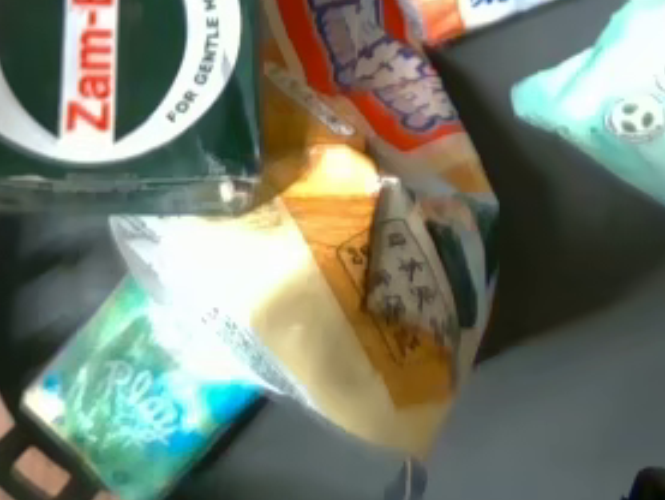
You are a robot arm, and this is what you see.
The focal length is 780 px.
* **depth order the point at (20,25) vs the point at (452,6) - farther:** the point at (452,6)
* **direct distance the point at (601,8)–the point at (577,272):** 75 millimeters
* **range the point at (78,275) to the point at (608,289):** 163 millimeters
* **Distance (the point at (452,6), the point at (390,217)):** 81 millimeters
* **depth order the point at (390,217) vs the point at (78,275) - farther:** the point at (78,275)
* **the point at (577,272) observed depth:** 240 millimeters
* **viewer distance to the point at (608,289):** 240 millimeters
